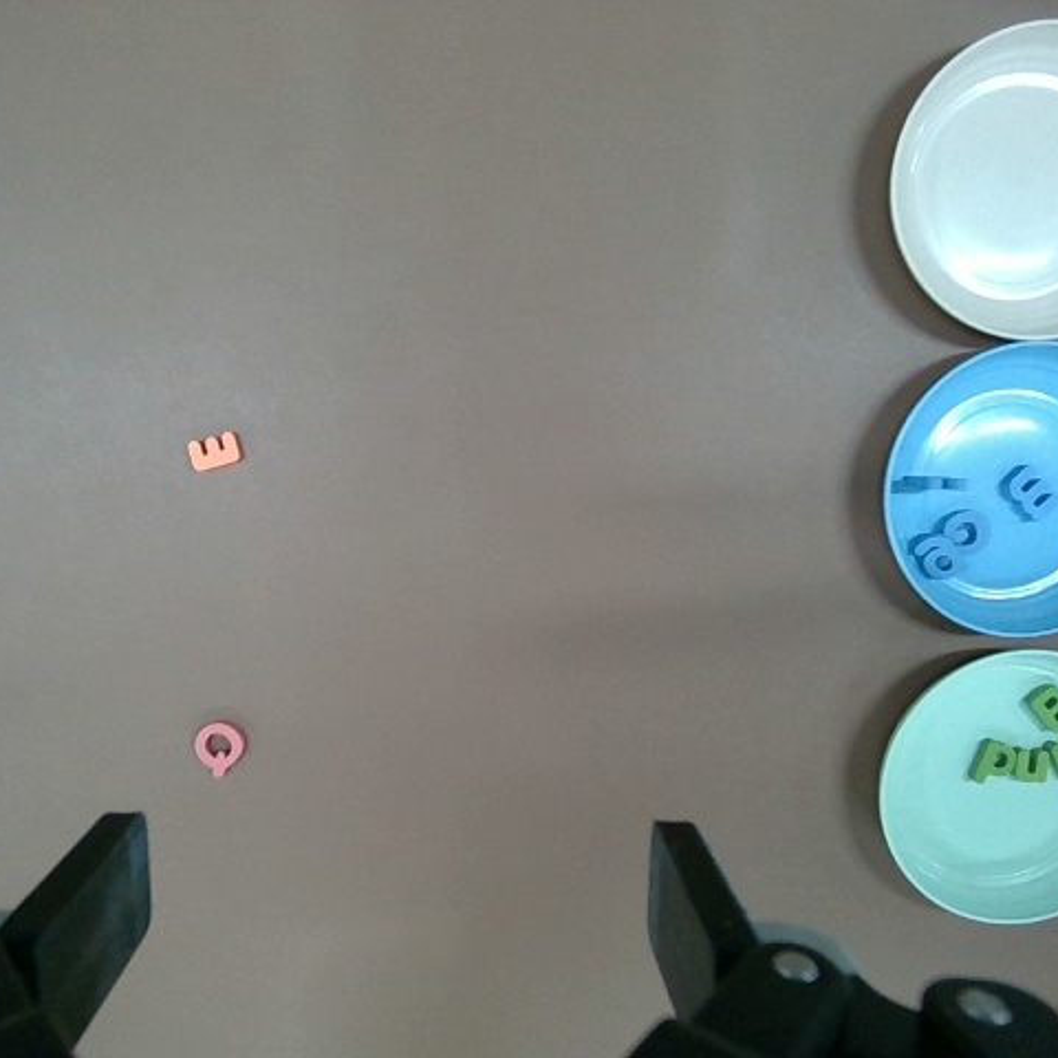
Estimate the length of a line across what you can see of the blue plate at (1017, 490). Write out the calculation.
Real span ~ 19.6 cm
Opposite edges: (1018, 344), (1018, 635)
Span in pixels = 635 - 344 = 291 px
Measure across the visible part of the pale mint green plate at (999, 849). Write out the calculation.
Real span ~ 20.0 cm
Opposite edges: (1016, 651), (1016, 922)
Span in pixels = 922 - 651 = 271 px
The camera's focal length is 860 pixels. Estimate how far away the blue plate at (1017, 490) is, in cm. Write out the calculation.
Distance from the camera = focal length * real span / span in pixels = 860 * 19.6 / 291 = 57.9 cm
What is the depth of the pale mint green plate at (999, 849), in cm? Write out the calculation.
Distance from the camera = focal length * real span / span in pixels = 860 * 20.0 / 271 = 63.5 cm
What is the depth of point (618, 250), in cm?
56.7
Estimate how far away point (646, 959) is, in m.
0.623
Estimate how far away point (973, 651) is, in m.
0.603
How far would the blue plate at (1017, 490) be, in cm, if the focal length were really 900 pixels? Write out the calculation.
Distance from the camera = focal length * real span / span in pixels = 900 * 19.6 / 291 = 60.6 cm
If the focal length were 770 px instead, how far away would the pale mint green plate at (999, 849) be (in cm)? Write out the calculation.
Distance from the camera = focal length * real span / span in pixels = 770 * 20.0 / 271 = 56.8 cm
